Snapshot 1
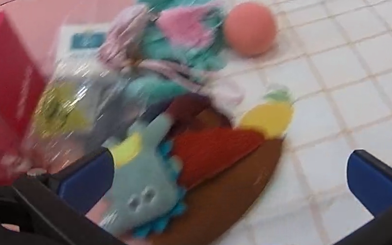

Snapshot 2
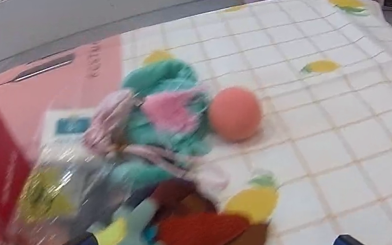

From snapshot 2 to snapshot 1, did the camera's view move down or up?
Down.
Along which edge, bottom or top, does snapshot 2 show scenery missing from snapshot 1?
Top.
